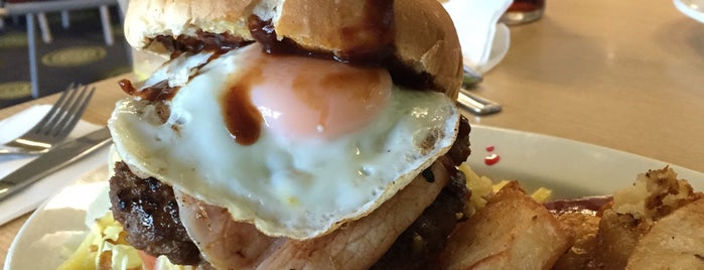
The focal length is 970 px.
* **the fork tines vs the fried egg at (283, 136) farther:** the fork tines
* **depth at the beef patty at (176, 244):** 31.9cm
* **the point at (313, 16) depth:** 30.4cm
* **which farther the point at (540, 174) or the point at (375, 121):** the point at (540, 174)
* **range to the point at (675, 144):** 46.7cm
